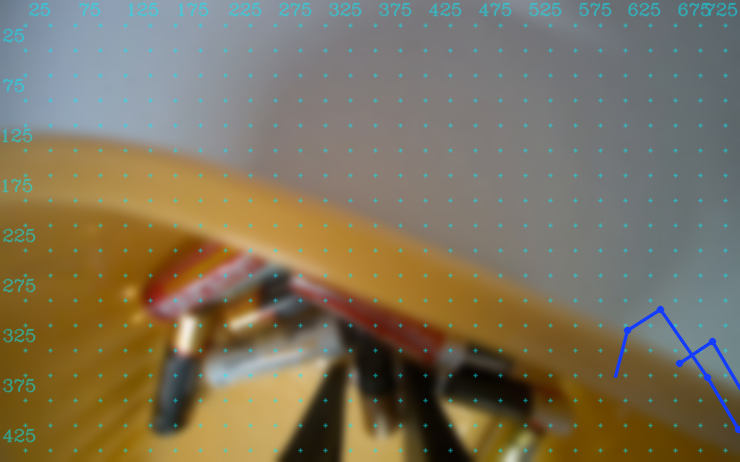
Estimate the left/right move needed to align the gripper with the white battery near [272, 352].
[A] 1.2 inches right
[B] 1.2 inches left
B
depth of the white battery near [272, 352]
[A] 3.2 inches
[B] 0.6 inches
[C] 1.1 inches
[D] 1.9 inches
A
